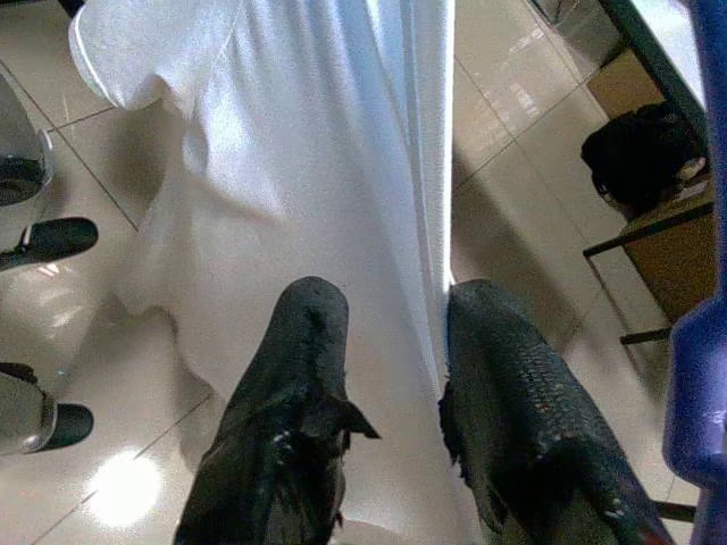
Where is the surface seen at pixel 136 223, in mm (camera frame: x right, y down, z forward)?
(-407, -82, 814)

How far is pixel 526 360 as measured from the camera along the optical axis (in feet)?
0.216

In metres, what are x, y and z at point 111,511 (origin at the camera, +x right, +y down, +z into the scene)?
(-0.381, 0.366, 0.688)

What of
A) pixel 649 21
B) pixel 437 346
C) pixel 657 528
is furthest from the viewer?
pixel 649 21

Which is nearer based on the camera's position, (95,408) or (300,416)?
(300,416)

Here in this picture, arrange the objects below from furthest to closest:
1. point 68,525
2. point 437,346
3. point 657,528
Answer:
1. point 68,525
2. point 437,346
3. point 657,528

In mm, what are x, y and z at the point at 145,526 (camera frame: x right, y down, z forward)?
(-337, 397, 703)

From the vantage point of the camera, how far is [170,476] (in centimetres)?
73.4

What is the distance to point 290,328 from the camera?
0.246 feet

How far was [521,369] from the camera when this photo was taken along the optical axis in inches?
2.54

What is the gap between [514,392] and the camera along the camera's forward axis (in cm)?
6.2

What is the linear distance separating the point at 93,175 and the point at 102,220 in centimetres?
8.9

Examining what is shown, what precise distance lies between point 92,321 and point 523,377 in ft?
2.695

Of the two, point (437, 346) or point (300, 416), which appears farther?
point (437, 346)

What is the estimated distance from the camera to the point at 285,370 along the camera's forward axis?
66 millimetres

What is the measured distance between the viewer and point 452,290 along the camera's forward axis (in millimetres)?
93

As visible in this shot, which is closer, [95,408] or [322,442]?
[322,442]

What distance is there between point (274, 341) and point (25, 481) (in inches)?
31.41

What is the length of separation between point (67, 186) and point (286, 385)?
0.895 m

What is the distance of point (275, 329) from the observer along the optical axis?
77mm

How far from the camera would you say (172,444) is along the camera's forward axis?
29.36 inches

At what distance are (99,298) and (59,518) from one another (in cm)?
32.4

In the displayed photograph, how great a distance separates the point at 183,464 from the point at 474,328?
80.2 centimetres
